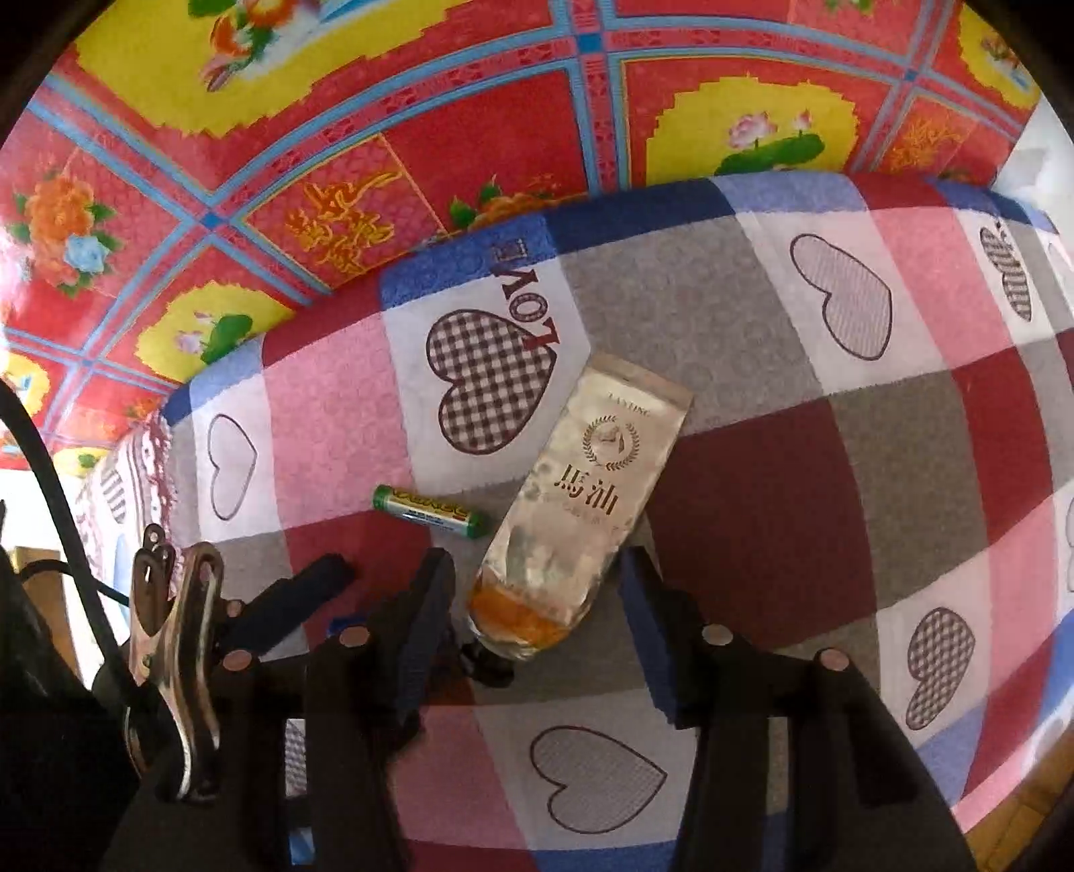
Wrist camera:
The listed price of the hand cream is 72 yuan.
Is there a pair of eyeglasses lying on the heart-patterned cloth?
No, there is not.
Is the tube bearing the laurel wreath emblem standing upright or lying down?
Lying down
need width of the tube near (584, 496)
In mm, please. Tell me briefly.
The true width of the tube near (584, 496) is 36 millimeters.
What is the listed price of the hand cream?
The listed price of the hand cream is 72 yuan.
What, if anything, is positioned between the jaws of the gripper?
The lower end of a pale, crumpled tube with an orange band is between the jaws.
